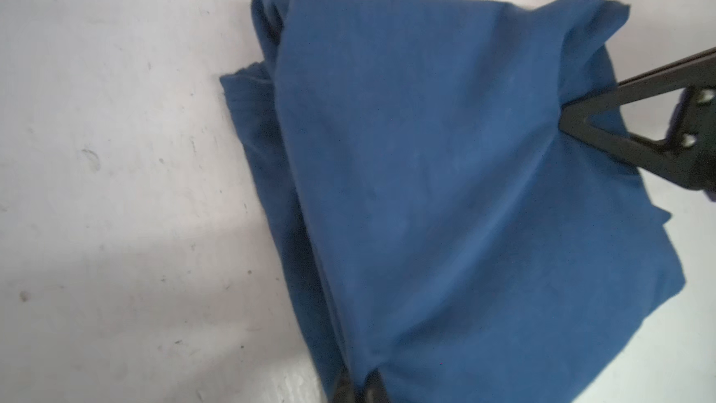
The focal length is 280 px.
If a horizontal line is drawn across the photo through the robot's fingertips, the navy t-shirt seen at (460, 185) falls above it.
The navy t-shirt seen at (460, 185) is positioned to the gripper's right.
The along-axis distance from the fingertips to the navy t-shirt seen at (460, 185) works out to 1.9 inches.
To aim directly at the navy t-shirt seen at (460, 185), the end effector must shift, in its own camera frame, up.
